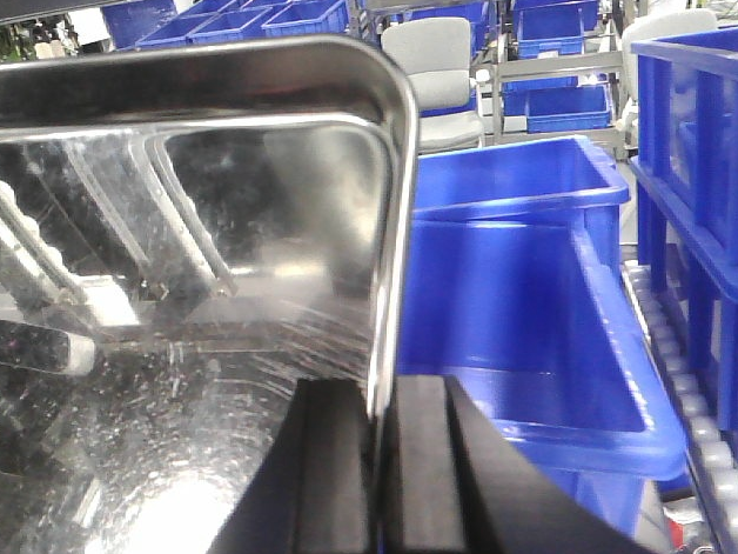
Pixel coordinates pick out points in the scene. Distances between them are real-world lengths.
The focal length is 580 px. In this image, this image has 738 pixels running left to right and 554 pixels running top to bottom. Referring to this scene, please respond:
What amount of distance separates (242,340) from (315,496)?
13.2 cm

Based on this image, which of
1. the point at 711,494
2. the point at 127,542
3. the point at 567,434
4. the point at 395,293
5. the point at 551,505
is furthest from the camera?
the point at 711,494

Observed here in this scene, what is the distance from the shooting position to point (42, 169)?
23.7 cm

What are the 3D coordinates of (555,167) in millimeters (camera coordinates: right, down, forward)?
(264, -156, 822)

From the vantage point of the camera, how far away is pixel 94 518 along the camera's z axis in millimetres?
180

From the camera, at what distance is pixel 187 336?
0.217 metres

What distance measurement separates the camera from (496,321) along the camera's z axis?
0.645m

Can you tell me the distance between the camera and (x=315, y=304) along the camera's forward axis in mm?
204

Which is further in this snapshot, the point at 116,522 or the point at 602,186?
the point at 602,186

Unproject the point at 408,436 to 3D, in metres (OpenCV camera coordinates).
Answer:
(0.007, 0.027, 0.099)

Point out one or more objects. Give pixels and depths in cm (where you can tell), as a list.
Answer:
- blue tub [521, 289]: 61.8 cm
- grey chair [420, 66]
- roller track [684, 349]: 66.6 cm
- silver tray [203, 349]: 21.2 cm

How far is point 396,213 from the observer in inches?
5.78

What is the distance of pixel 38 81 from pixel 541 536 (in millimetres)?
240

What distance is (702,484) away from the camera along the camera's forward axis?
0.517 meters

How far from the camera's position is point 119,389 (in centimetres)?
21.3

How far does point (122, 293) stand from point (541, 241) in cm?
43.7

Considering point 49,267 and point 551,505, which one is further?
point 49,267

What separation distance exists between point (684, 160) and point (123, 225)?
0.568m
